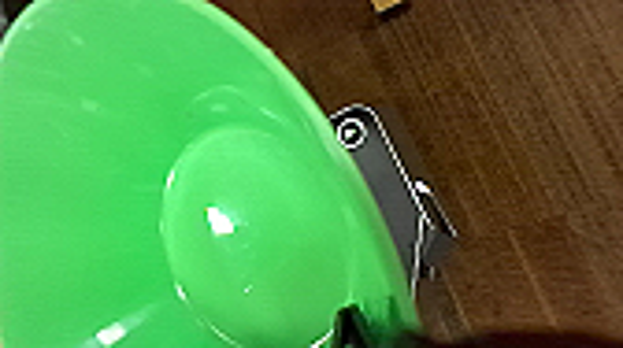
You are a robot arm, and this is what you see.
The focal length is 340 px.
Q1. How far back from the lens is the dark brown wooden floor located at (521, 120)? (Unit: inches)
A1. I'd say 30 in.

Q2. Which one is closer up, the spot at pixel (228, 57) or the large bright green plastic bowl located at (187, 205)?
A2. That would be the spot at pixel (228, 57).

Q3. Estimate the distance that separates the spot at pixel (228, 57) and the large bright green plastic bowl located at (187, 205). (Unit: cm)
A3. 9 cm

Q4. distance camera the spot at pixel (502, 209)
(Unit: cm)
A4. About 81 cm from the camera.

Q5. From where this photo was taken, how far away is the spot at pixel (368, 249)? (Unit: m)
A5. Maybe 0.11 m.

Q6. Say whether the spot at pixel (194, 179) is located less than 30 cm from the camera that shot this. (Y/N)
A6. Y.

